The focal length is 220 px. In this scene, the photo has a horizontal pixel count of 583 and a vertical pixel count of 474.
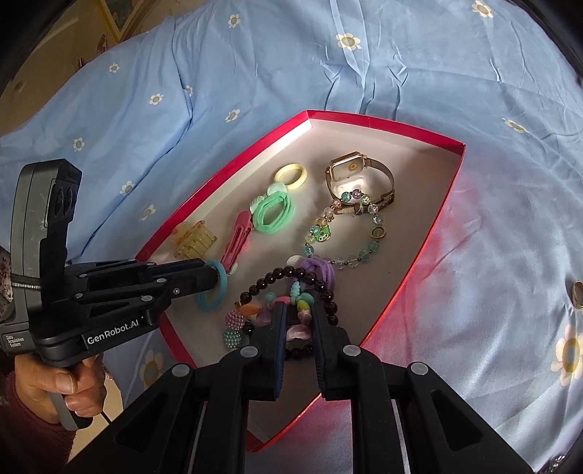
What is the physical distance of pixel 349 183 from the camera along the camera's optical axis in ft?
0.640

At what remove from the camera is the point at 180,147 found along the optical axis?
1.705 feet

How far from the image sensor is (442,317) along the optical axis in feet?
0.350

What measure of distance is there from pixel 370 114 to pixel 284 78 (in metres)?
0.234

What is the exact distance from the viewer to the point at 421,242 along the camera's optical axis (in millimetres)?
137

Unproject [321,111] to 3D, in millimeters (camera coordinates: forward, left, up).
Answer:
(253, -33, 183)

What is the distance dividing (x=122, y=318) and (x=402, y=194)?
0.703 ft

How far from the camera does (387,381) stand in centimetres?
6.3

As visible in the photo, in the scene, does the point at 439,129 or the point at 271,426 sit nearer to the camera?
the point at 271,426

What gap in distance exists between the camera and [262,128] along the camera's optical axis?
0.382m

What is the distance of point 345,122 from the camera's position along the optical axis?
9.50 inches

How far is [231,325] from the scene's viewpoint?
0.134m

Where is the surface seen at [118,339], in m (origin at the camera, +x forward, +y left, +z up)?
(0.079, 0.089, -0.045)

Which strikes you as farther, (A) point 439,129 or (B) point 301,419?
(A) point 439,129

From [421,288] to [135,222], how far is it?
0.467 meters

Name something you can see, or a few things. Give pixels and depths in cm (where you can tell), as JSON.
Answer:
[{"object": "red box", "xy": [420, 136], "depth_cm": 18.5}, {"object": "purple hair tie", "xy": [321, 268]}, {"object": "colourful bead bracelet", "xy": [306, 304]}, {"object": "teal hair tie", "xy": [213, 291]}, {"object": "dark bead bracelet", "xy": [291, 272]}]

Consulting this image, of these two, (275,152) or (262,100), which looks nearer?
(275,152)

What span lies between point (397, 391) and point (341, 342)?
3.1cm
